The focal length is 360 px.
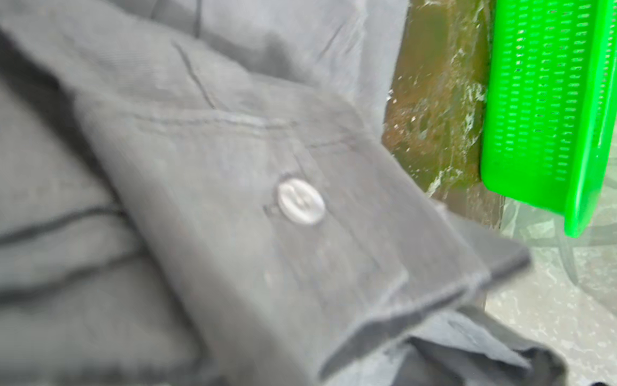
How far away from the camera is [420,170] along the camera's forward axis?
0.351 metres

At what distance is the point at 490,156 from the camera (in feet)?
1.515

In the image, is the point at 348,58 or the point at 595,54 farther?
the point at 595,54

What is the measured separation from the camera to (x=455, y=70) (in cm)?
37.6

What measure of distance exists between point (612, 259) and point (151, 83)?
2.235ft

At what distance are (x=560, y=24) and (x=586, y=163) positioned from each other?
127 millimetres

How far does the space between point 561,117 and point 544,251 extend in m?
0.295

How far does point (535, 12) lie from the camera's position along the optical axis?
1.285 ft

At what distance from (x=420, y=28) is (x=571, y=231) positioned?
0.266m

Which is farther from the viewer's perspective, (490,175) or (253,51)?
(490,175)

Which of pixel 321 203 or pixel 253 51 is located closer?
pixel 321 203

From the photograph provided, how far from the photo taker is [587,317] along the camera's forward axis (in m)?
0.593

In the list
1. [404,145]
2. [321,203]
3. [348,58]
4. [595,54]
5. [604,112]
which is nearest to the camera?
[321,203]

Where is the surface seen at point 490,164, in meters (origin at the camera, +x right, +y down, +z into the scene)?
(0.210, -0.034, 0.465)

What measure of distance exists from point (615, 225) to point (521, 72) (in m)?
0.305

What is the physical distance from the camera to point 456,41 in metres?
0.368

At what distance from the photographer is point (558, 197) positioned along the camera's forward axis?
41.5cm

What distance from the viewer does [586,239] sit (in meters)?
0.598

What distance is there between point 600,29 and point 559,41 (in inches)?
1.34

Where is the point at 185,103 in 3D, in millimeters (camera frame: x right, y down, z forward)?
(-31, -21, 84)

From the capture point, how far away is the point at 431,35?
323mm

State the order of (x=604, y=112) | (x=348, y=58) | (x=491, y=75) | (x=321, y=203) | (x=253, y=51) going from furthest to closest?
(x=604, y=112) → (x=491, y=75) → (x=348, y=58) → (x=253, y=51) → (x=321, y=203)

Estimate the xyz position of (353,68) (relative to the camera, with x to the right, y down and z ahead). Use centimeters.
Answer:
(2.1, -5.9, 18.2)
